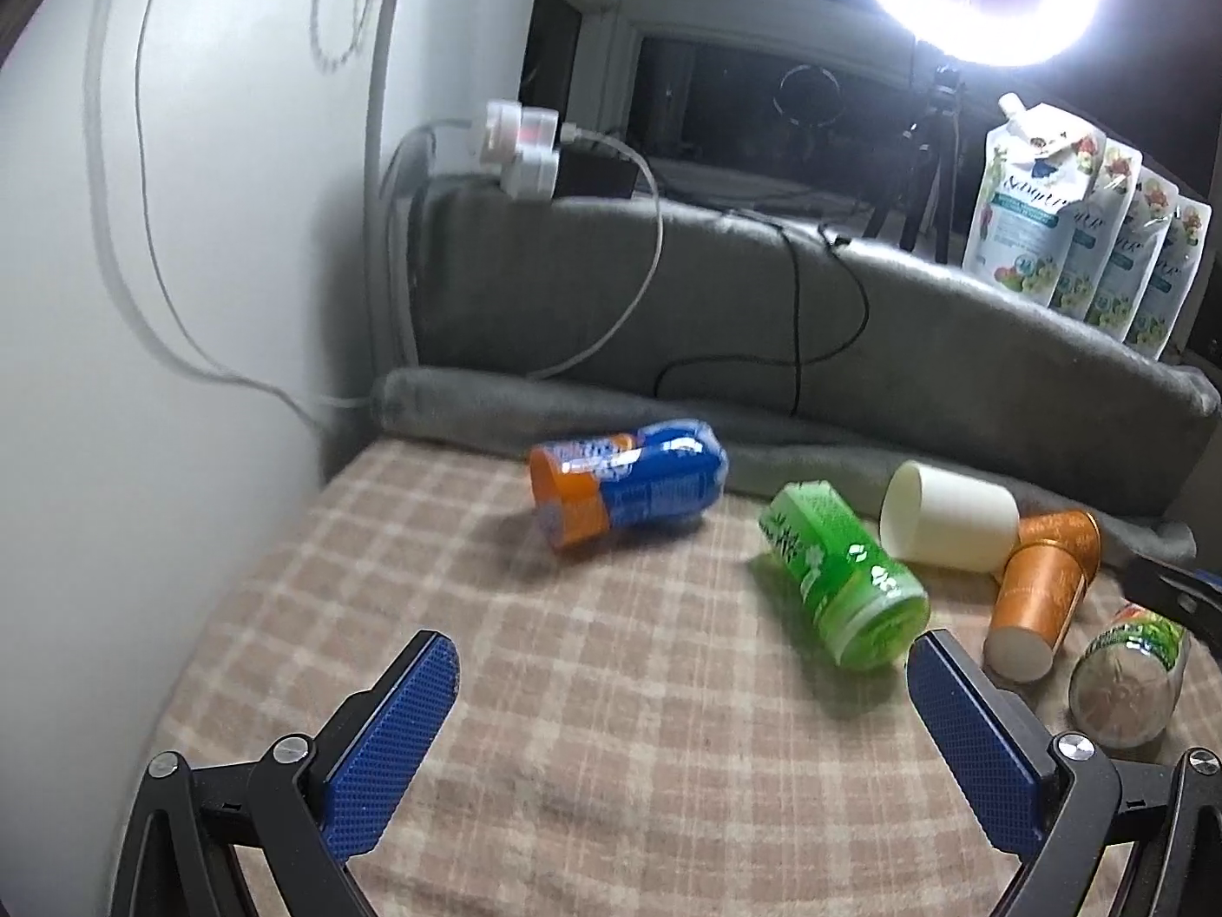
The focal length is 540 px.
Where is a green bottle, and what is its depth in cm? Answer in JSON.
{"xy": [865, 601], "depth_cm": 26.8}
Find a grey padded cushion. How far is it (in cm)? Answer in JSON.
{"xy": [956, 370], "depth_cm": 39.2}
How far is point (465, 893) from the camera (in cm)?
15.8
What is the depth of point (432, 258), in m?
0.381
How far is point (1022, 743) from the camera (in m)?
0.064
